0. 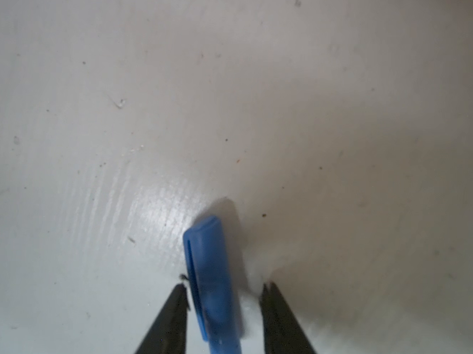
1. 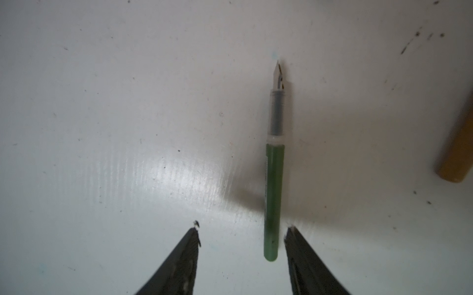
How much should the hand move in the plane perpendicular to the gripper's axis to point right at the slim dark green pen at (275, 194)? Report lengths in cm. Right 2.3 cm, up 0.9 cm
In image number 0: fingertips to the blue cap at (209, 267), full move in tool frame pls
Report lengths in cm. Left 0.4 cm, up 1.5 cm, forward 0.0 cm
